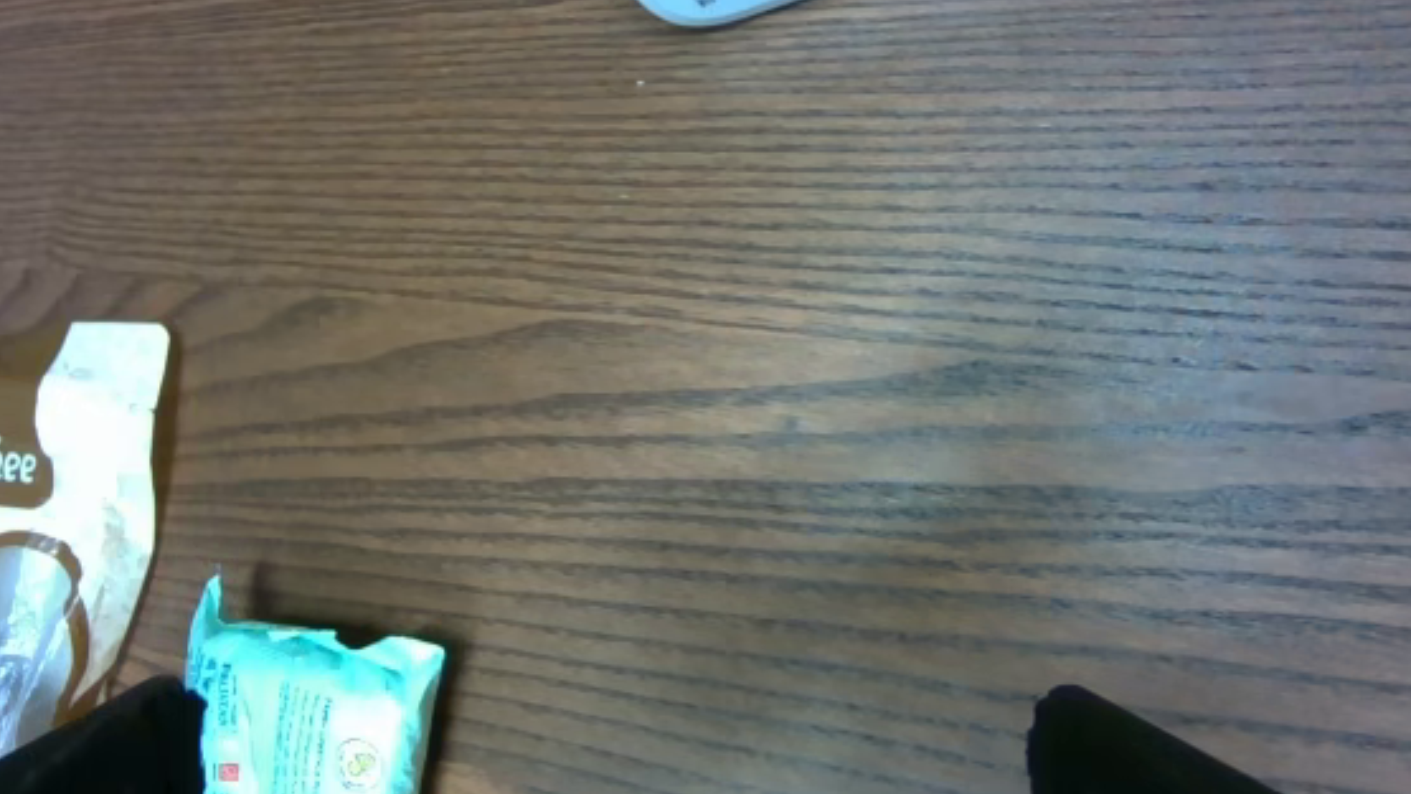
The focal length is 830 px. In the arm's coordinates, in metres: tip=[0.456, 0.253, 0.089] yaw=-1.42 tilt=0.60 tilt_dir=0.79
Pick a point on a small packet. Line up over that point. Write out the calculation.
Small packet: at (315, 703)
Going straight down, the gripper lands at: (800, 595)
Error right in the picture ~ -0.114 m
Error up in the picture ~ -0.031 m
Picture right, in the arm's axes = (cos(yaw), sin(yaw)) = (cos(-1.42), sin(-1.42)) = (0.150, -0.989)
Picture up, in the arm's axes = (-sin(yaw), cos(yaw)) = (0.989, 0.150)
Move = error right * picture right + error up * picture up = -0.114 * (0.150, -0.989) + (-0.031) * (0.989, 0.150) = (-0.048, 0.108) m
Target = tip + move = (0.456, 0.253) + (-0.048, 0.108) = (0.408, 0.361) m
Distance to move = sqrt((-0.048)**2 + 0.108**2) = 0.118 m
Lined up to begin with (within 0.02 m)? 0.118 >= 0.02, so no
